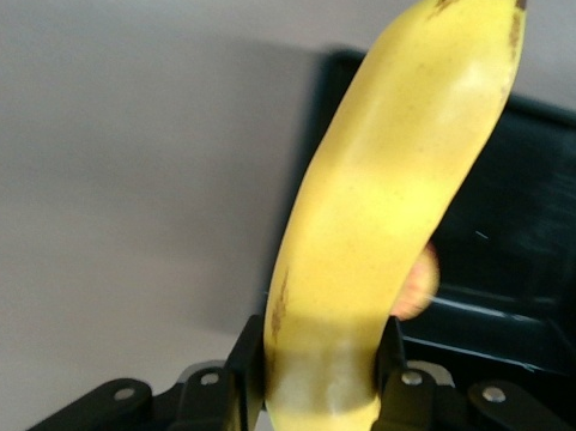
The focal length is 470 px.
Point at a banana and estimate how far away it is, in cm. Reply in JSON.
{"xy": [425, 98], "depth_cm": 10.7}
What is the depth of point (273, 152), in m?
0.355
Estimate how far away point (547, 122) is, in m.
0.347
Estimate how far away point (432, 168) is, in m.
0.112
